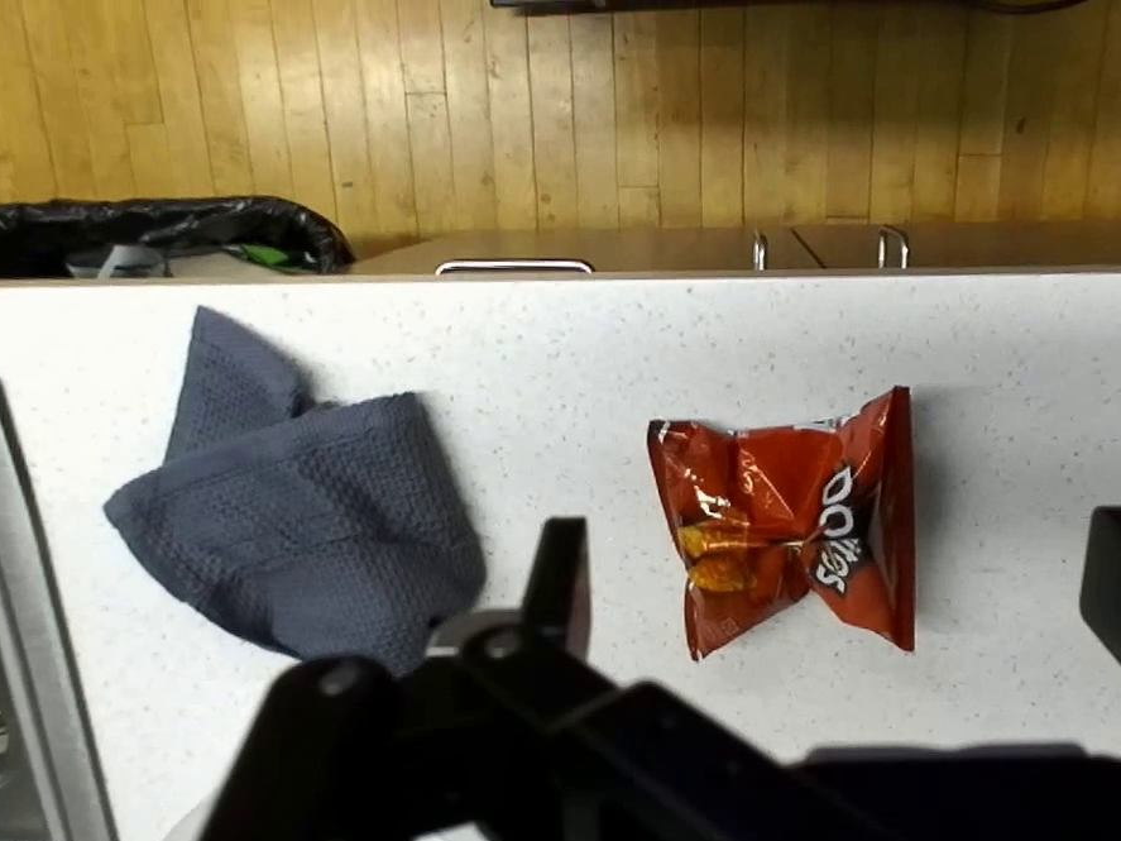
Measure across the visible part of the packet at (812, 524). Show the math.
True size: about 11.5 cm
Edge pixels: (671, 534), (914, 518)
Size in pixels = sqrt((914 - 671)^2 + (534 - 518)^2) = 244 px
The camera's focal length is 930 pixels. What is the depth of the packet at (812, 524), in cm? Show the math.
Depth = focal length * true size / size in pixels = 930 * 11.5 / 244 = 43.8 cm
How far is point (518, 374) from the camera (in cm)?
47.9
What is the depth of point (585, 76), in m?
1.317
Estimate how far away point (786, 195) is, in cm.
136.2
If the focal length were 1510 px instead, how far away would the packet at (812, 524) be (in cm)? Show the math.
Depth = focal length * true size / size in pixels = 1510 * 11.5 / 244 = 71.2 cm
